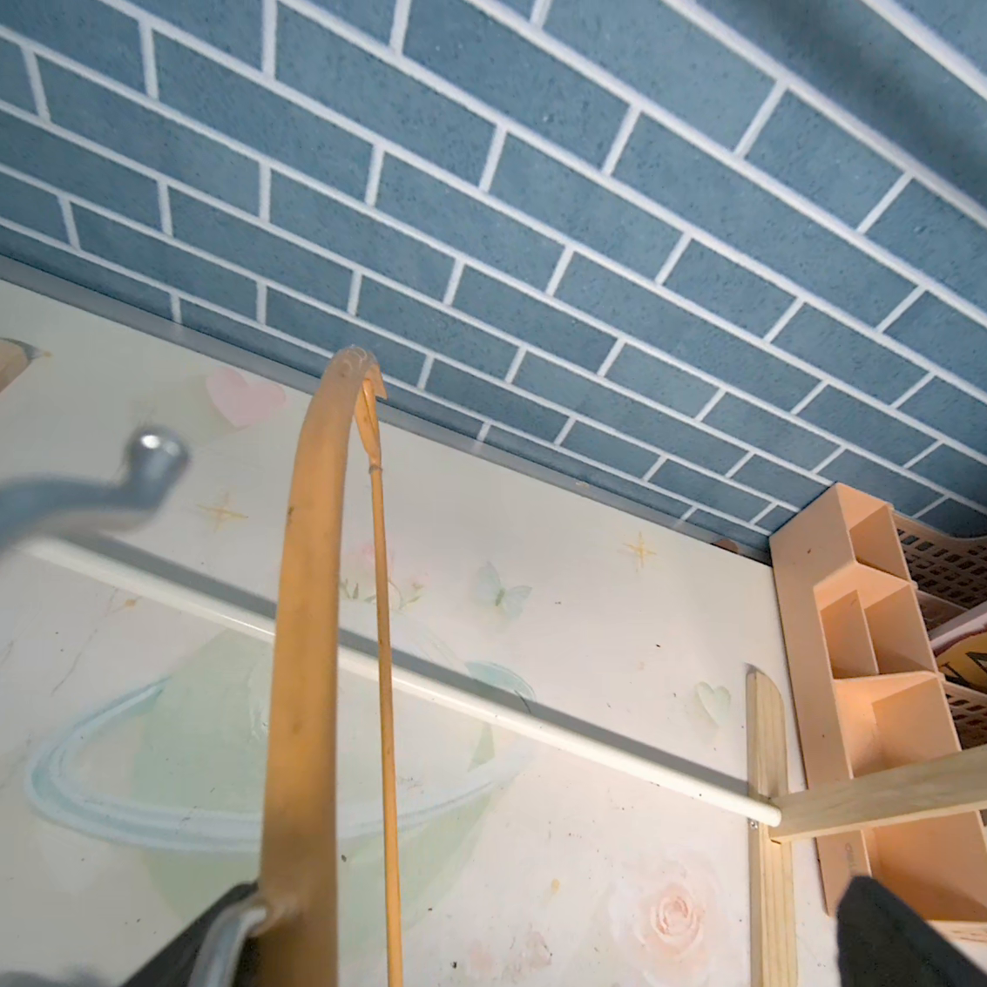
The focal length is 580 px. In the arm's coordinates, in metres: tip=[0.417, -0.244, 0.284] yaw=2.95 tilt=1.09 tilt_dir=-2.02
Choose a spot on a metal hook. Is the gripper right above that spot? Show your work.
Metal hook: pixel (33, 503)
Spot straight below the gripper: (320, 932)
Offset right in the picture ≈ -0.199 m
Offset up in the picture ≈ 0.200 m
Picture right, in the arm's axes = (cos(yaw), sin(yaw)) = (cos(2.95), sin(2.95)) = (-0.982, 0.190)
Picture up, in the arm's axes = (-sin(yaw), cos(yaw)) = (-0.190, -0.982)
Move = offset right * picture right + offset up * picture up = -0.199 * (-0.982, 0.190) + 0.200 * (-0.190, -0.982) = (0.157, -0.234) m
New position = tip + move = (0.417, -0.244) + (0.157, -0.234) = (0.574, -0.478) m
Distance to move = sqrt(0.157^2 + (-0.234)^2) = 0.282 m
Lined up (within 0.02 m)? 0.282 >= 0.02, so no
